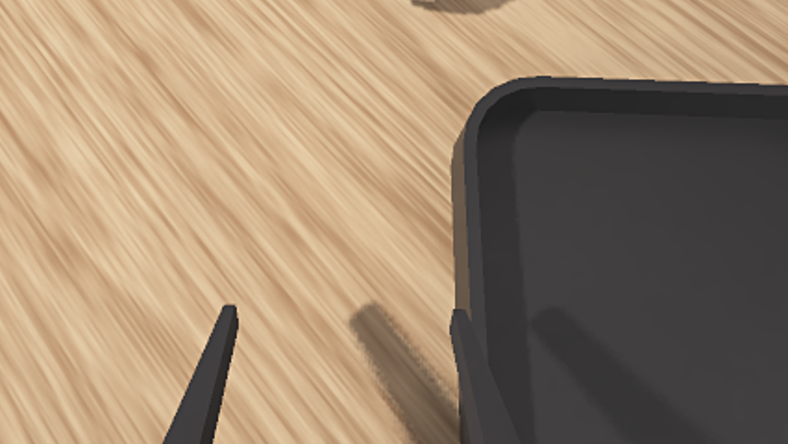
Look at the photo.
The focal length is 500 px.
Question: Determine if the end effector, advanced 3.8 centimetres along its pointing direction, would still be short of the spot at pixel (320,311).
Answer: No

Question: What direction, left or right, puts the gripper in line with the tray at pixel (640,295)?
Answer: Relative to my fingers, the tray at pixel (640,295) is on my right.

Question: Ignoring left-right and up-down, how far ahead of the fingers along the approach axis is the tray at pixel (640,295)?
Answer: Counting only the direction the gripper points, the tray at pixel (640,295) is ahead of the jaw tips by 3.3 centimetres.

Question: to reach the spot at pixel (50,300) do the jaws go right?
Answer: No

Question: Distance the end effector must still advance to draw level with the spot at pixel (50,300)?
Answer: Along the gripper's pointing direction, the spot at pixel (50,300) lies ahead of the fingertips by 2.9 centimetres.

